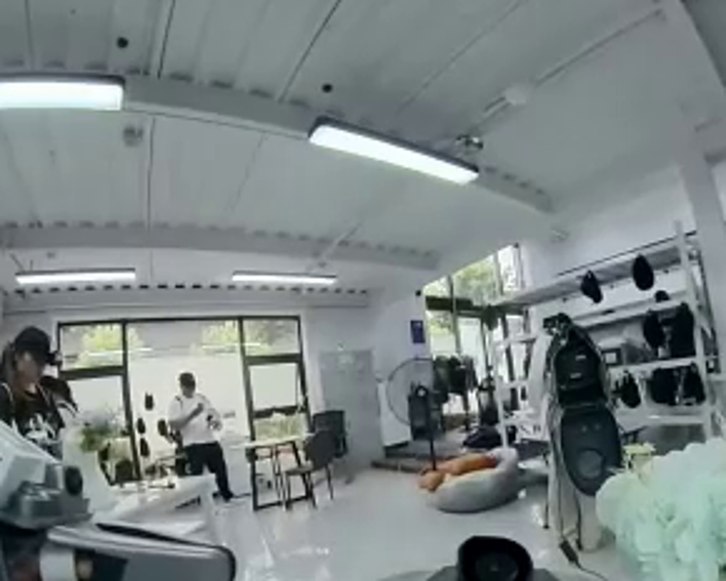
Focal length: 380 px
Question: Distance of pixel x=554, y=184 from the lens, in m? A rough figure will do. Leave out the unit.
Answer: 3.36

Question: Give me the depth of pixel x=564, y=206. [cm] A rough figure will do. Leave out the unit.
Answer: 342

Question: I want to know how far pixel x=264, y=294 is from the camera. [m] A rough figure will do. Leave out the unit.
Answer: 6.01

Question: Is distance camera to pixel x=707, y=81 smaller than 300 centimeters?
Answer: Yes

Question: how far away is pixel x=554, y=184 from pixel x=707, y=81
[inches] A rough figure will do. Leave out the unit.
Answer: 68

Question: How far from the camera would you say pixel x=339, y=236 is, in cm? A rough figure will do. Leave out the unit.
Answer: 438

